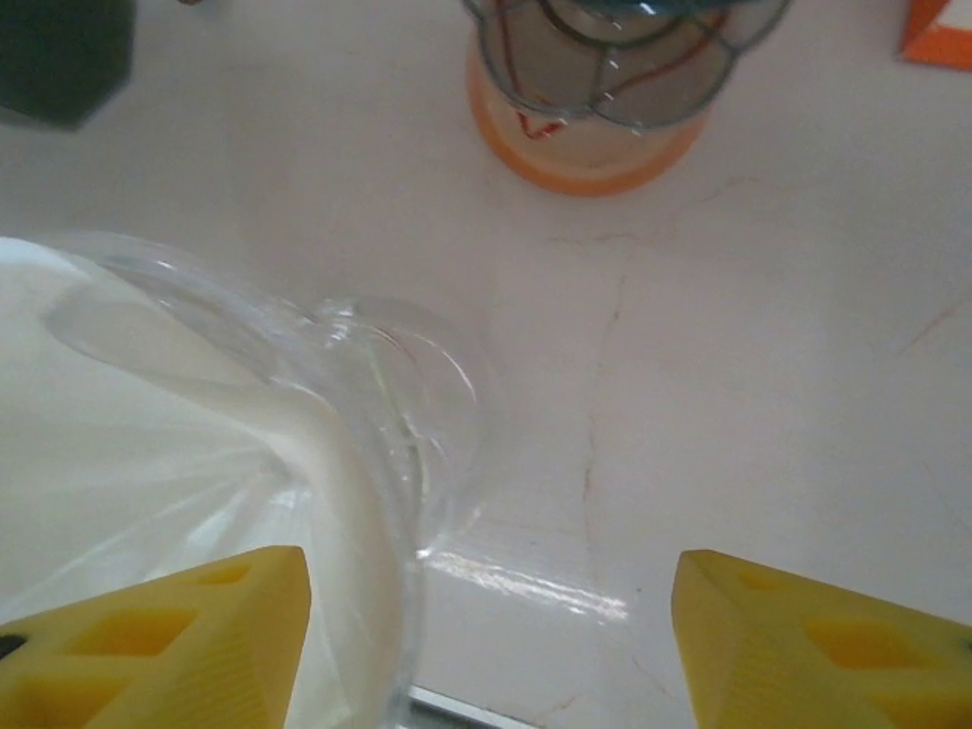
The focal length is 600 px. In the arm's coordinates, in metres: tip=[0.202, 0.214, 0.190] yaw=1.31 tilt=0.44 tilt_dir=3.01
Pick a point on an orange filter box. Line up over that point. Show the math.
Orange filter box: pixel (939, 23)
Spot straight below the gripper: (514, 427)
Error right in the picture ≈ 0.167 m
Error up in the picture ≈ 0.165 m
Picture right, in the arm's axes = (cos(yaw), sin(yaw)) = (cos(1.31), sin(1.31)) = (0.258, 0.966)
Picture up, in the arm's axes = (-sin(yaw), cos(yaw)) = (-0.966, 0.258)
Move = error right × picture right + error up × picture up = 0.167 × (0.258, 0.966) + 0.165 × (-0.966, 0.258) = (-0.116, 0.204) m
New position = tip + move = (0.202, 0.214) + (-0.116, 0.204) = (0.086, 0.418) m
Length of the move = √((-0.116)² + 0.204²) = 0.235 m
Already lined up (within 0.02 m)? 0.235 ≥ 0.02, so no
